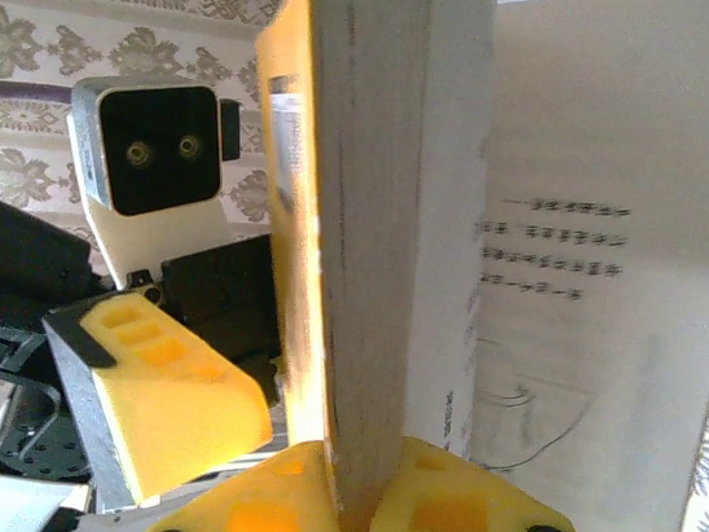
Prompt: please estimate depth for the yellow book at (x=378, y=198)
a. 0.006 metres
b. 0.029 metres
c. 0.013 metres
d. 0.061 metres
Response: d.

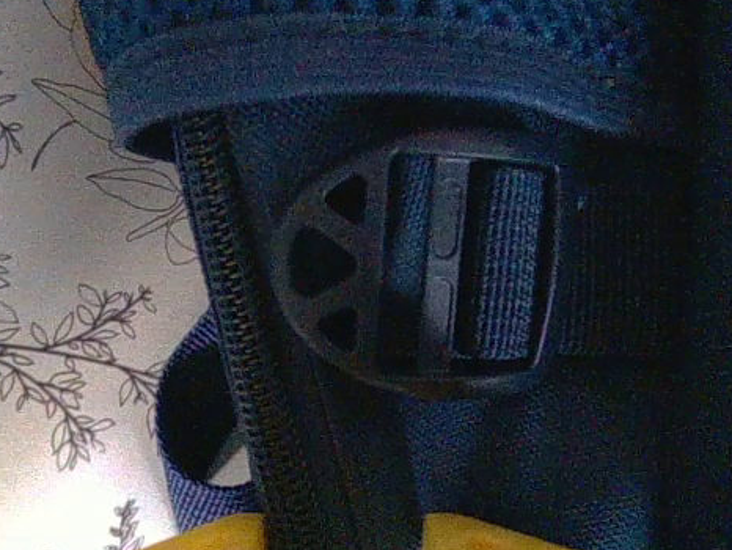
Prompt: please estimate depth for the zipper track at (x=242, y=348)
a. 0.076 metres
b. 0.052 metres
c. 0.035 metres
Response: a.

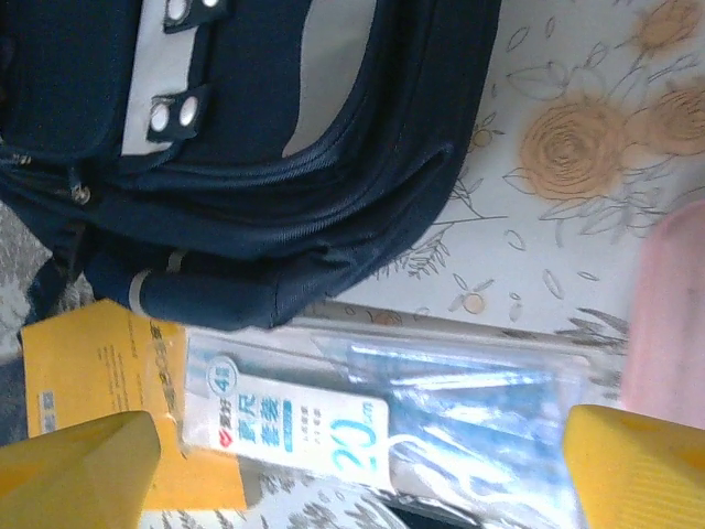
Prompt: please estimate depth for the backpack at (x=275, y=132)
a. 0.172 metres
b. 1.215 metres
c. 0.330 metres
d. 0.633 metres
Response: a.

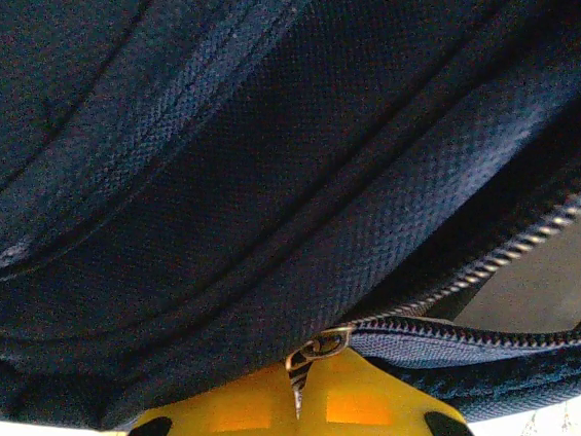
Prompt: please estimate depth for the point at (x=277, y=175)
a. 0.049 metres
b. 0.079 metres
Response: b.

